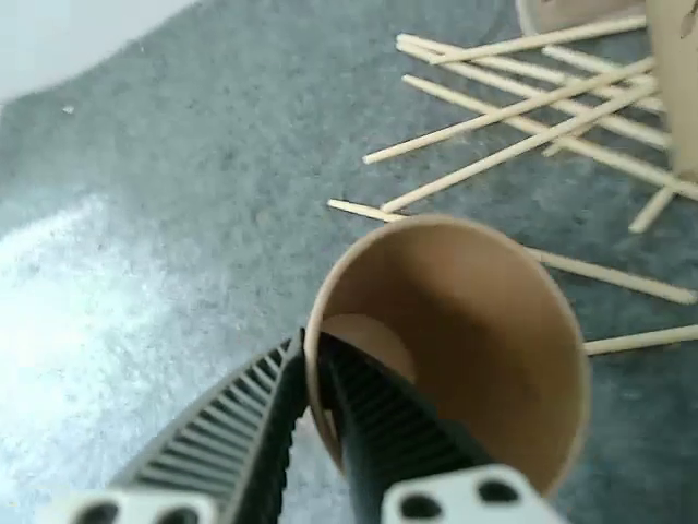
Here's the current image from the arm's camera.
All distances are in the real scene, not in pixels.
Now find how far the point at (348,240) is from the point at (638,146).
0.15 m
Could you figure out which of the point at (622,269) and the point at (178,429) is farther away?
the point at (622,269)
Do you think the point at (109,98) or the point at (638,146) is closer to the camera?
the point at (638,146)
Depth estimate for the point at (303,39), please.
0.33 m
